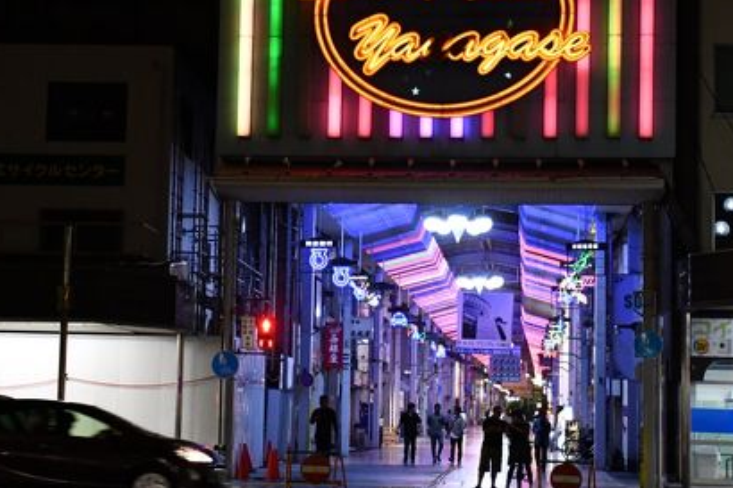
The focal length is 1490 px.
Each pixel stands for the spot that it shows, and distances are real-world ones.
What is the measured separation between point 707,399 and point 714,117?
6200 mm

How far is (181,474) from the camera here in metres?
21.8

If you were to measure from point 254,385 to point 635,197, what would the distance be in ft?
37.8

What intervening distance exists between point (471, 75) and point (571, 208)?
9853mm

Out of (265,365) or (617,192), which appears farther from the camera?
(265,365)

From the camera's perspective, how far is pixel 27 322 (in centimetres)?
3219

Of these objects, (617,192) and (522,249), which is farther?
(522,249)

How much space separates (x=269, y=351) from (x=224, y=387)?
271 centimetres

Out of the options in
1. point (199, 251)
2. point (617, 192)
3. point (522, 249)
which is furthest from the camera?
point (522, 249)

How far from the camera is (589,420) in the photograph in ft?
177

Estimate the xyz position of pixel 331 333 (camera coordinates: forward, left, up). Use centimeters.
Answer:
(4621, 108, -278)

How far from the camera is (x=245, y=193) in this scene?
1279 inches

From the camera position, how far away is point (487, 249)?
216ft

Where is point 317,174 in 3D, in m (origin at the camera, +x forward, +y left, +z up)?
(31.78, 1.05, 1.49)

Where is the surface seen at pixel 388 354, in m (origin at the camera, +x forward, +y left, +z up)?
(68.62, -1.03, -5.11)

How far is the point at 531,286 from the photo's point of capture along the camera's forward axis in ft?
210

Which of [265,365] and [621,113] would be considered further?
[265,365]

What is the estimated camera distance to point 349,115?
3257 centimetres

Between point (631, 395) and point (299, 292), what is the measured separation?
1060 cm

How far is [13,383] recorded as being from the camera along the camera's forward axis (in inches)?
1354

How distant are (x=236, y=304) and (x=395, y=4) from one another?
8.58 m

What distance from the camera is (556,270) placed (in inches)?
2190

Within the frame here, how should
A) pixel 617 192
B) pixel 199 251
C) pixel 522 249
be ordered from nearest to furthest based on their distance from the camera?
pixel 617 192, pixel 199 251, pixel 522 249
